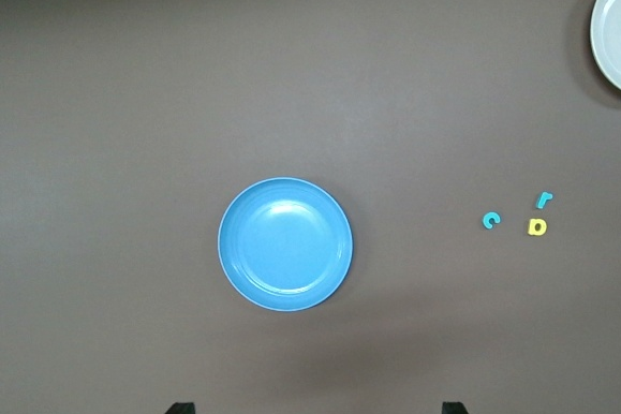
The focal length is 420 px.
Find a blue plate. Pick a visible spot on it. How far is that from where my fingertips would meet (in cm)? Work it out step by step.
Where the fingertips would meet: at (320, 410), depth ≈ 16.4 cm
Blue plate: at (286, 246), depth ≈ 62.8 cm
Forward = object depth - fingertip depth = 62.8 - 16.4 = 46.4 cm
Right of the fingertips ≈ -7.9 cm
Down from the fingertips ≈ -7.3 cm
Total distance = √(forward² + right² + down²) = √(46.4² + (-7.9)² + (-7.3)²) = 47.6 cm
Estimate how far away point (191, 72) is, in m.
0.604
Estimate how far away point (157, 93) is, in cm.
60.9
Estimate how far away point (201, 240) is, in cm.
63.8
